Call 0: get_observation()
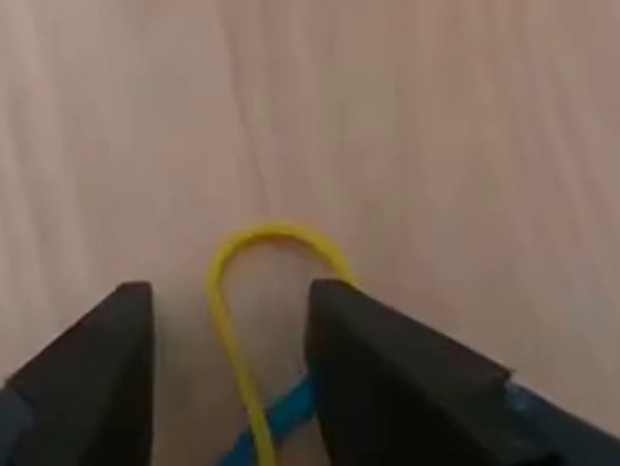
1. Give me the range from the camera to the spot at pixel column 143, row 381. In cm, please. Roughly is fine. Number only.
9
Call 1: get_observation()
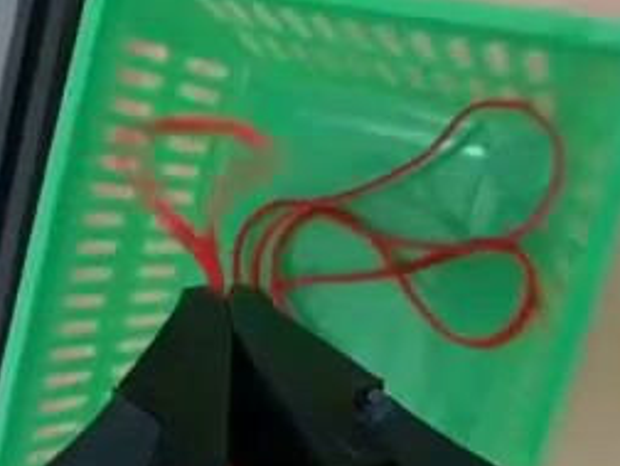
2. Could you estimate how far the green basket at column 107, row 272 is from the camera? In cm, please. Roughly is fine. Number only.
19
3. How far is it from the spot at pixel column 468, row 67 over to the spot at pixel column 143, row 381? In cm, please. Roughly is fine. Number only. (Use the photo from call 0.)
7
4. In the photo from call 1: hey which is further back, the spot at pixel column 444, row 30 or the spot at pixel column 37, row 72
spot at pixel column 37, row 72
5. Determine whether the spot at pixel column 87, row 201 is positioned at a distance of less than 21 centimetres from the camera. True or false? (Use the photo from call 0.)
true
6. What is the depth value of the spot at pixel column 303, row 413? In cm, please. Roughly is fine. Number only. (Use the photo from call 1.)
7
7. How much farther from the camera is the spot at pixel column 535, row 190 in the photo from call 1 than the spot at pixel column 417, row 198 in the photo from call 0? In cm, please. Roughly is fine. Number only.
7
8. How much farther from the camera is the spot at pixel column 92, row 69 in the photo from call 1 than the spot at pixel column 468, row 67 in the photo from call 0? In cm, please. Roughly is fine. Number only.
4
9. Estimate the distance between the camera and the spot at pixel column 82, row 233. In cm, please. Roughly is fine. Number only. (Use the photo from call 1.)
18
